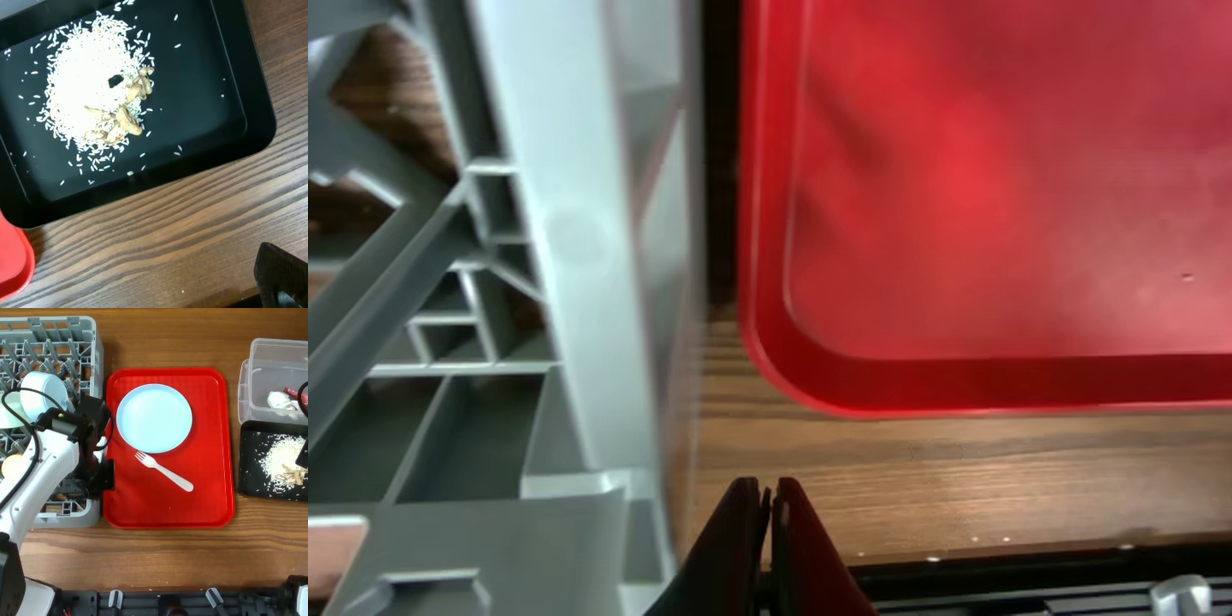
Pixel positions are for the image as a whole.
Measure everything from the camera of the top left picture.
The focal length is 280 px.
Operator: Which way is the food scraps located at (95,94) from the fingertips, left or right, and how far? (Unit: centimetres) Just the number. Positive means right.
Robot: -2.8
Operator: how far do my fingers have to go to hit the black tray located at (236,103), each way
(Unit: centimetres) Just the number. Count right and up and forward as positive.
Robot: [11.3, 0.2, 20.3]
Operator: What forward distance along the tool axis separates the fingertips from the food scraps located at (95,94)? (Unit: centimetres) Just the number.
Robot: 20.3
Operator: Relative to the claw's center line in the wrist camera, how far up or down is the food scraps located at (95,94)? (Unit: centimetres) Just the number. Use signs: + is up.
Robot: 1.0
